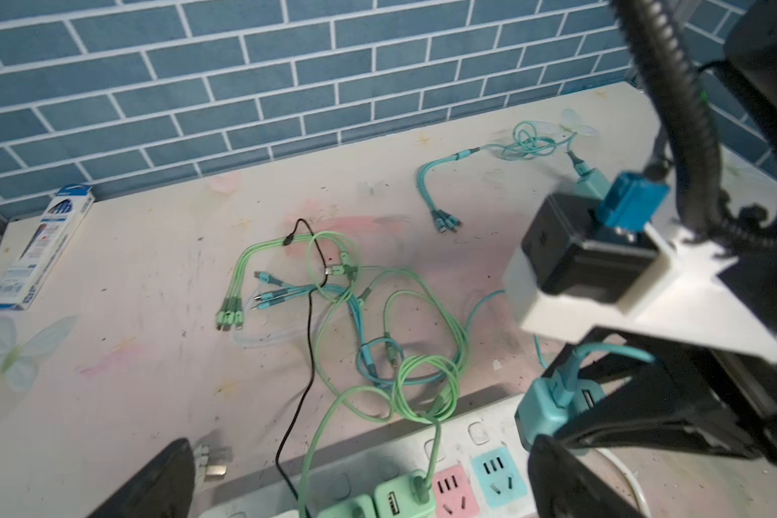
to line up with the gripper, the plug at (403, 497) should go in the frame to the left.
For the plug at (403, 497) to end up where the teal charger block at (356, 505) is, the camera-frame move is 3 cm to the left, 0 cm down and 0 cm back.
